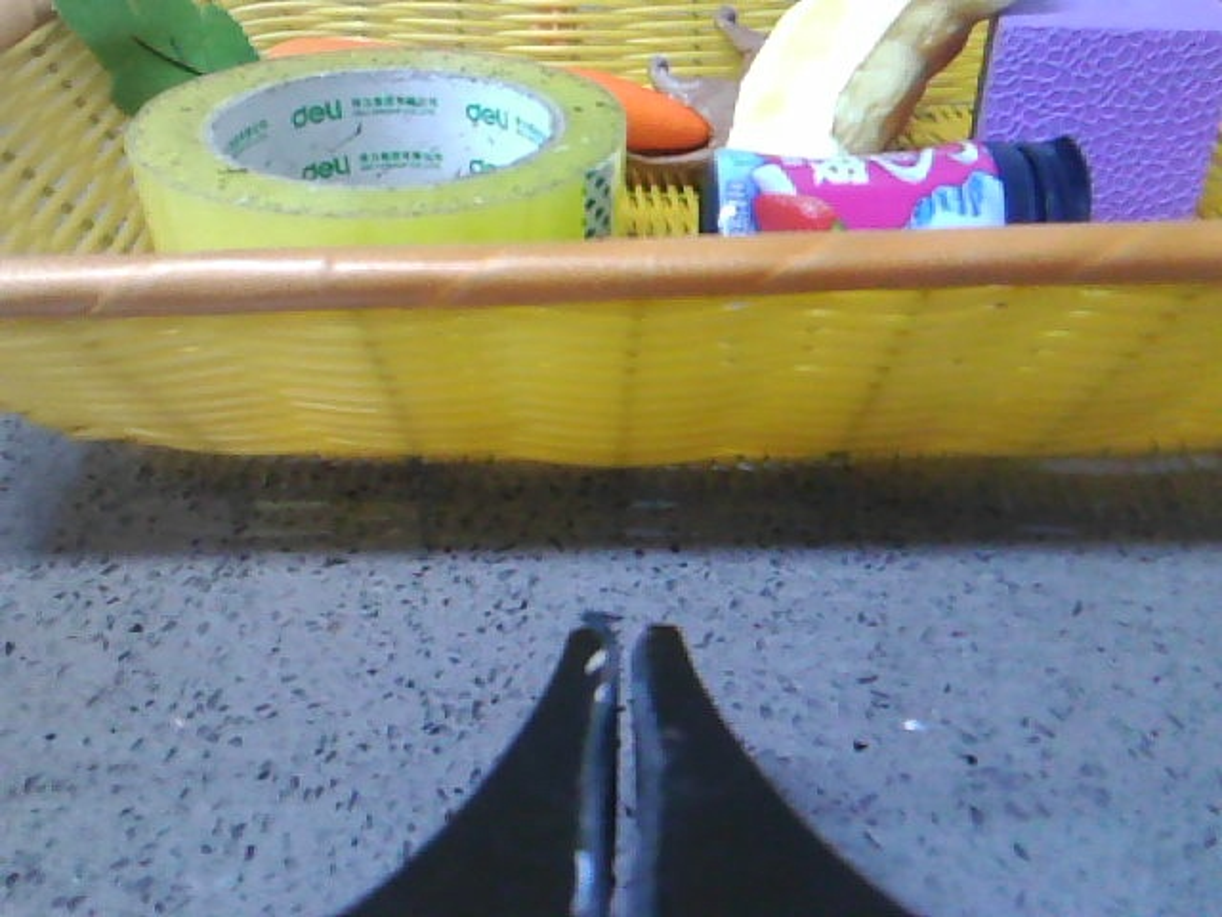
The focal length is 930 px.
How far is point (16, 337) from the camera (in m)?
0.148
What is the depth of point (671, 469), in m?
0.208
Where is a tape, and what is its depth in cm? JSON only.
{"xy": [350, 148], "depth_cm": 25.6}
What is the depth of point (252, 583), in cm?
18.1
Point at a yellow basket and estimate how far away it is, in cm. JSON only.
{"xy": [646, 348], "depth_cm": 15.4}
